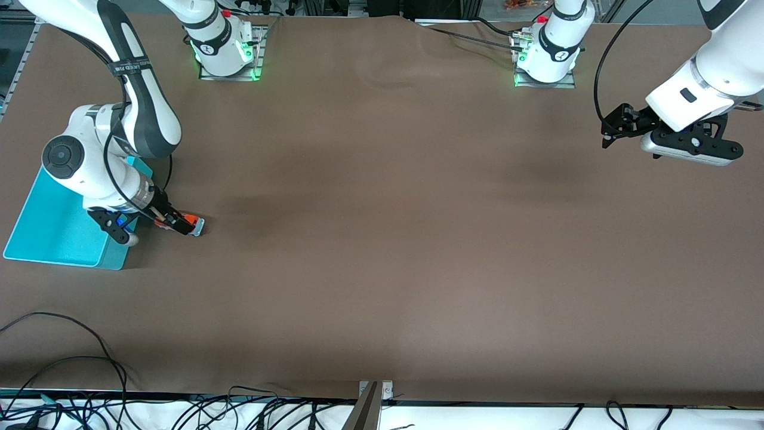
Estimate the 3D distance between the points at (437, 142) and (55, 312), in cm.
114.0
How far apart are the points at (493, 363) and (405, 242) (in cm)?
38.0
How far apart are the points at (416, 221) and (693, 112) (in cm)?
68.5
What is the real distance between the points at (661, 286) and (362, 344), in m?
0.813
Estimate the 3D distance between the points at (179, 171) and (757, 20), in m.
1.244
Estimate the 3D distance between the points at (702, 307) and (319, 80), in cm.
126.8
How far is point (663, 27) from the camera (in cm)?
130.9
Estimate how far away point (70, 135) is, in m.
0.635
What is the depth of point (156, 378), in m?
0.964
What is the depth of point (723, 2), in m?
0.454
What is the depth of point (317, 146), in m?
1.177
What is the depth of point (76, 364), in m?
0.985
